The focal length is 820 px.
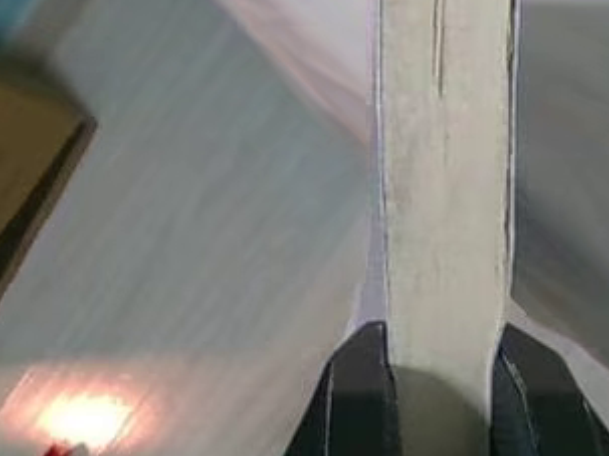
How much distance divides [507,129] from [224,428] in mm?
847

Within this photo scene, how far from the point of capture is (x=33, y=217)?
3.979ft

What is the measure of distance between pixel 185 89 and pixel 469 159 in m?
1.037

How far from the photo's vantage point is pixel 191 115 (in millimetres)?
1076

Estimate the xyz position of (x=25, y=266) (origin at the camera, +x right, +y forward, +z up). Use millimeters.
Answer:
(-395, 1186, -55)

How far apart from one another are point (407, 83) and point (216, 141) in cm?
95.1

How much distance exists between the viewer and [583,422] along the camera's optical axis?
0.077m

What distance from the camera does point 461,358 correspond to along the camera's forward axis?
0.287 feet

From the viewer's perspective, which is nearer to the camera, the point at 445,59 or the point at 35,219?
the point at 445,59

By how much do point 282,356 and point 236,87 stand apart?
361 millimetres

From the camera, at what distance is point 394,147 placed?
9.2 cm

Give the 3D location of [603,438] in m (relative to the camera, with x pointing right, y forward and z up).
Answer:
(0.029, 0.076, -0.020)

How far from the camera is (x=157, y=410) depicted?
3.176 ft

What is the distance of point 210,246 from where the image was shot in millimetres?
985

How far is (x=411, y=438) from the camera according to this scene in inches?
3.44

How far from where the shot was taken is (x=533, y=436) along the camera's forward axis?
2.96 inches

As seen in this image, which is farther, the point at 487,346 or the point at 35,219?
the point at 35,219

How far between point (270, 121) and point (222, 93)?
10.3cm

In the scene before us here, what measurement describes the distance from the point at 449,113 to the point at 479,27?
10mm

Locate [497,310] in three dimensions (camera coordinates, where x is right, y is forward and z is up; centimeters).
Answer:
(2.1, 8.8, -0.9)

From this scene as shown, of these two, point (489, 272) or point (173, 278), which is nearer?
point (489, 272)
